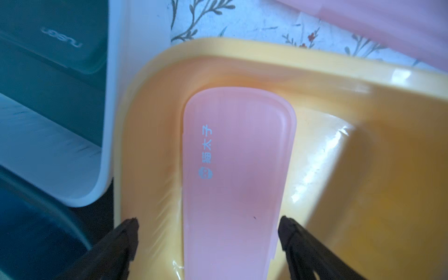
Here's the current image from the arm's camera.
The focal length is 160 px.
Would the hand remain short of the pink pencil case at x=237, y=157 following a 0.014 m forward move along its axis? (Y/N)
Y
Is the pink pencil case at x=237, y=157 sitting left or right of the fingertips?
Right, I think.
